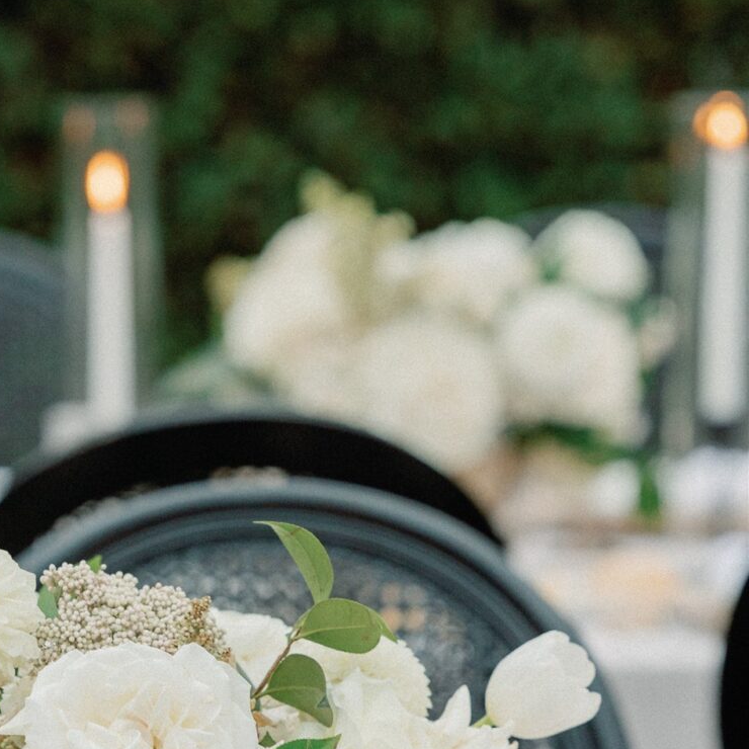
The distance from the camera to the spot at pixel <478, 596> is nine feet.
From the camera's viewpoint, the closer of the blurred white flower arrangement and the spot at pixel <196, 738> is the spot at pixel <196, 738>.
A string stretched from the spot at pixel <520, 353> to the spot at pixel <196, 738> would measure seven feet.
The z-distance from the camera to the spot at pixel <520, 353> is thirteen feet.
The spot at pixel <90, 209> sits fourteen feet from the camera.
